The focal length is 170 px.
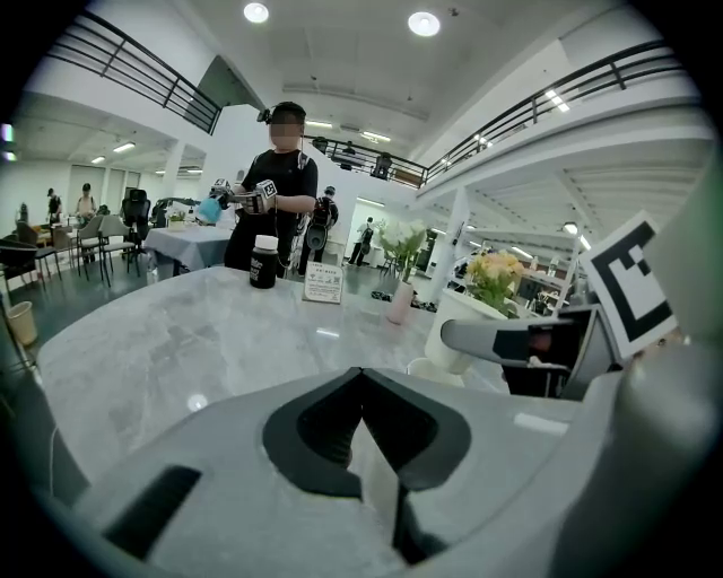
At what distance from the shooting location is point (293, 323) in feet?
1.191

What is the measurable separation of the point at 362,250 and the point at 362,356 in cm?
465.8

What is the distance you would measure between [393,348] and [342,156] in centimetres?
540.9

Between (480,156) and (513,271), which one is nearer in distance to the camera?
(513,271)

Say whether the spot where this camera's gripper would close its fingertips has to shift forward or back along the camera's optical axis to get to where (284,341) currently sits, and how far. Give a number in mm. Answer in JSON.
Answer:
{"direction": "forward", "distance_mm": 187}

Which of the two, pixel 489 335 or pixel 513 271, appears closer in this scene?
pixel 489 335

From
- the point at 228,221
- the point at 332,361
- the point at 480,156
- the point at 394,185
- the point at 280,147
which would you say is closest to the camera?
the point at 332,361

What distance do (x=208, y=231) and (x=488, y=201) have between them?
4.552 metres

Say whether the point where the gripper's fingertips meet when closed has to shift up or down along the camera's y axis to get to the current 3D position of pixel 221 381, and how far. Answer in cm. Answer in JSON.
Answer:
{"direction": "down", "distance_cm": 7.9}

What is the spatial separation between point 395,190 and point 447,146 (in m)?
2.020

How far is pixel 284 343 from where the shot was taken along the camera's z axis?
0.292 m

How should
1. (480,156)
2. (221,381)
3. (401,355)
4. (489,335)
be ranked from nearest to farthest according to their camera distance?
(489,335) < (221,381) < (401,355) < (480,156)

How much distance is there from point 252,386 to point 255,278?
1.171 feet

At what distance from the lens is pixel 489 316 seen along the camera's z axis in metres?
0.125

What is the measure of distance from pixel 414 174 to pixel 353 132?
2.526 metres

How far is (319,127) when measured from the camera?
14.362 ft

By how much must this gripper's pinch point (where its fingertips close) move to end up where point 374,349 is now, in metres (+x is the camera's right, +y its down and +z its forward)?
(0.021, 0.087, 0.240)

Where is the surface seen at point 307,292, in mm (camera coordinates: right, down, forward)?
(-156, 27, 487)

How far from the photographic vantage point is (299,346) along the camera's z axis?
300 mm

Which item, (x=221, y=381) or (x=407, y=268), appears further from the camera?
(x=407, y=268)

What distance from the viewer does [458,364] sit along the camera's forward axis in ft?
0.479

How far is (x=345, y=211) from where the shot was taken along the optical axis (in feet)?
11.048

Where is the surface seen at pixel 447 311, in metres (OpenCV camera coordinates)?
(0.085, 0.027, 0.155)

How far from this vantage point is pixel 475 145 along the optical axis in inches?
97.48

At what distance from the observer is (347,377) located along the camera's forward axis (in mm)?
91

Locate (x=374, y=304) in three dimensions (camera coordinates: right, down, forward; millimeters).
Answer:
(48, 73, 605)

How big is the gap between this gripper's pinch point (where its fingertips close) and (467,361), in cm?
10.6
